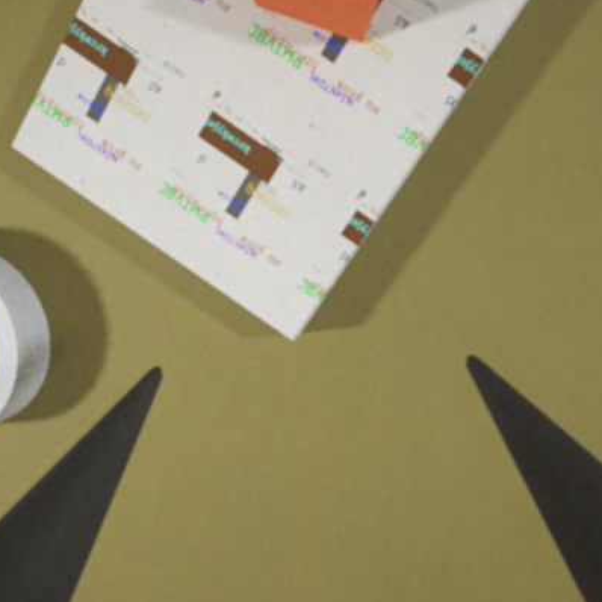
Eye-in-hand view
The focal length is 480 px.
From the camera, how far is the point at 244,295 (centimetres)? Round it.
About 22 centimetres from the camera.
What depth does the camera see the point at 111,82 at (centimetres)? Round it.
21 centimetres.
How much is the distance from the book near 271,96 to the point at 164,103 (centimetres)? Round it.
Best guess: 5 centimetres.
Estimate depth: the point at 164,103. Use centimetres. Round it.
21 centimetres.
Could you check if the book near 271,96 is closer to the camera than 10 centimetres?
Nope
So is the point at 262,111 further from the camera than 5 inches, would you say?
Yep
